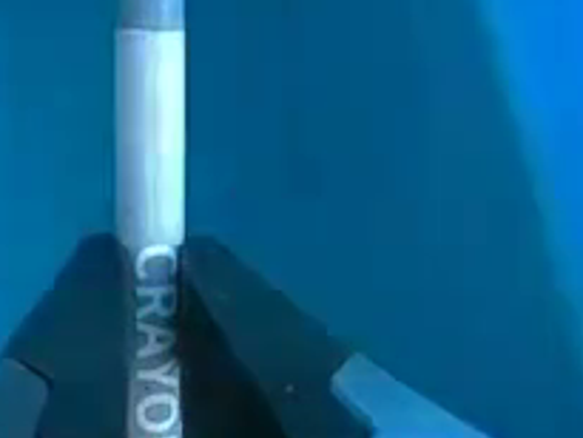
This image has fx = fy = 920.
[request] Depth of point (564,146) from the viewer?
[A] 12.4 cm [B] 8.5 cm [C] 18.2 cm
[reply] [C] 18.2 cm
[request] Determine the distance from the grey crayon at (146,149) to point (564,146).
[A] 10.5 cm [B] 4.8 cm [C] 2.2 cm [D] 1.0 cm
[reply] [A] 10.5 cm
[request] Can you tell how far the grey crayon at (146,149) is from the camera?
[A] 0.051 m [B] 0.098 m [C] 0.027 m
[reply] [B] 0.098 m
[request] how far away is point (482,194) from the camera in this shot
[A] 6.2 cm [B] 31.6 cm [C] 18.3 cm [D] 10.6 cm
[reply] [C] 18.3 cm
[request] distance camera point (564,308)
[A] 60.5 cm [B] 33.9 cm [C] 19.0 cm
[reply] [C] 19.0 cm
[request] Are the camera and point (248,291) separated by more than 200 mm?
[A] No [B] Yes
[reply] [A] No
